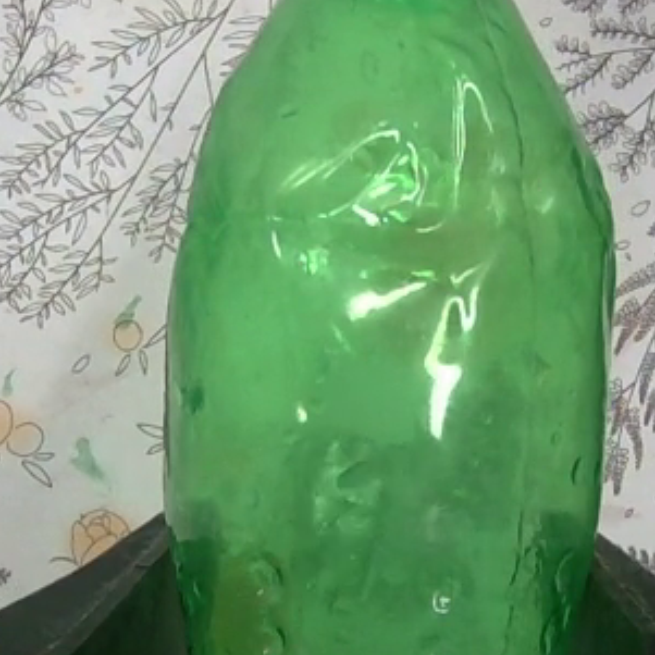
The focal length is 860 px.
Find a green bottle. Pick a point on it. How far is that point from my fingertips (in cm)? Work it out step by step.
Where the fingertips would meet: at (377, 529), depth ≈ 14.9 cm
Green bottle: at (381, 440), depth ≈ 9.0 cm
Forward = object depth − fingertip depth = 9.0 − 14.9 = -5.9 cm
Right of the fingertips ≈ 0.1 cm
Down from the fingertips ≈ -1.6 cm
Distance = √(forward² + right² + down²) = √((-5.9)² + 0.1² + (-1.6)²) = 6.1 cm
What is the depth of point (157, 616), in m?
0.116
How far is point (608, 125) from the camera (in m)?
0.259
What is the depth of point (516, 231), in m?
0.092
